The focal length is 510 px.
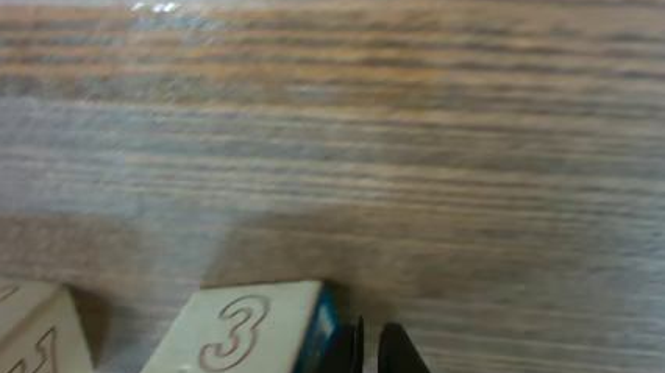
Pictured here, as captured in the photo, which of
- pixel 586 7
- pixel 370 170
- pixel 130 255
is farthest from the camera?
pixel 130 255

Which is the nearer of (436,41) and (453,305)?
(436,41)

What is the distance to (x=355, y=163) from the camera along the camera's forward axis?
0.306 ft

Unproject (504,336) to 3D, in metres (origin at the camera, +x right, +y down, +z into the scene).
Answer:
(0.036, 0.031, 0.106)

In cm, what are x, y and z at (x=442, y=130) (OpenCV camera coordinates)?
(1.9, -1.0, 8.7)

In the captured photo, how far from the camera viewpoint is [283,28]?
8.4 centimetres

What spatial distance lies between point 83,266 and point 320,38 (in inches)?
3.06

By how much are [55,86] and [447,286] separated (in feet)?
0.279

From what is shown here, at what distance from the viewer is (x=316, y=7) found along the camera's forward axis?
0.267ft

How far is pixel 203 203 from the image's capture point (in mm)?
104

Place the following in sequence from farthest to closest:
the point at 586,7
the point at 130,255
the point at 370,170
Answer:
the point at 130,255 → the point at 370,170 → the point at 586,7

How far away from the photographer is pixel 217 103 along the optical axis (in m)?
0.093

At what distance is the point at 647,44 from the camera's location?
73mm

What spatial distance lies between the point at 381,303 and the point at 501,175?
1.50 inches

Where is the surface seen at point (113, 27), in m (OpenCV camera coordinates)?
(-0.038, -0.028, 0.090)

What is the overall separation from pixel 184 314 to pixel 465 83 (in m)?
0.072

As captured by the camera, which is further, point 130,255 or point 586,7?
point 130,255

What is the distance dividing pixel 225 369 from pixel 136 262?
3.8 cm

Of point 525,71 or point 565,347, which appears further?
point 565,347

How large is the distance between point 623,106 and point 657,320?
0.153ft

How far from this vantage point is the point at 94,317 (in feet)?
0.417

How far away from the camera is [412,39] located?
3.17 inches

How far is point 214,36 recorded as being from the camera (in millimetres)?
87
